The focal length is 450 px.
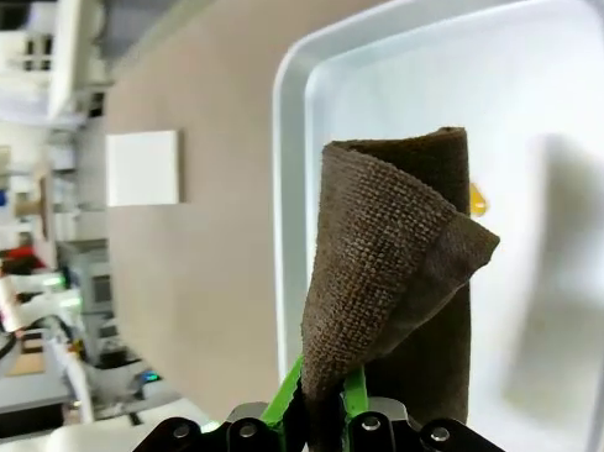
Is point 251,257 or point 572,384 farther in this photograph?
point 251,257

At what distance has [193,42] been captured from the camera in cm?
59.1

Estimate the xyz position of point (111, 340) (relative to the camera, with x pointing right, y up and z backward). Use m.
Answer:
(-1.024, -0.606, -2.225)

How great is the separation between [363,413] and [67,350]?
8.846ft

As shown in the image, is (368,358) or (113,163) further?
(113,163)

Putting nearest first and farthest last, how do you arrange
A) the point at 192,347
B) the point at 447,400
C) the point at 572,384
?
the point at 447,400
the point at 572,384
the point at 192,347

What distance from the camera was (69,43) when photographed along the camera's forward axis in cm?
152.0

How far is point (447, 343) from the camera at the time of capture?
0.139 metres

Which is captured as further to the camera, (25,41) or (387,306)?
(25,41)

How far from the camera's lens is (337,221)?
0.115m

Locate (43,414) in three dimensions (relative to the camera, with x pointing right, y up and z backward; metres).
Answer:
(-3.300, -2.364, -4.731)

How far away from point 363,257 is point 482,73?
0.211 metres

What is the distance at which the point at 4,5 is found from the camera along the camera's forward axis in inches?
173.49

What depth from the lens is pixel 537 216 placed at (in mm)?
241

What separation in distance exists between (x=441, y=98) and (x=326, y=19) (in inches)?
5.90

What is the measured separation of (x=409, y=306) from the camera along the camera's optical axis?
0.373 feet

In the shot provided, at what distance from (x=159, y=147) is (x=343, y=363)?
0.580 metres

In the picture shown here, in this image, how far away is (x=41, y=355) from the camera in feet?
9.205

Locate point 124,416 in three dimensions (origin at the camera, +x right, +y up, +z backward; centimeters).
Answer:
(-38.2, -40.5, -85.3)

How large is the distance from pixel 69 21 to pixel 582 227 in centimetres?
193.1

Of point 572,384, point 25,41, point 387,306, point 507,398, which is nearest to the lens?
point 387,306

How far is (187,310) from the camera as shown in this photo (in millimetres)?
656

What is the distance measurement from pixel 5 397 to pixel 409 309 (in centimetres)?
598.7
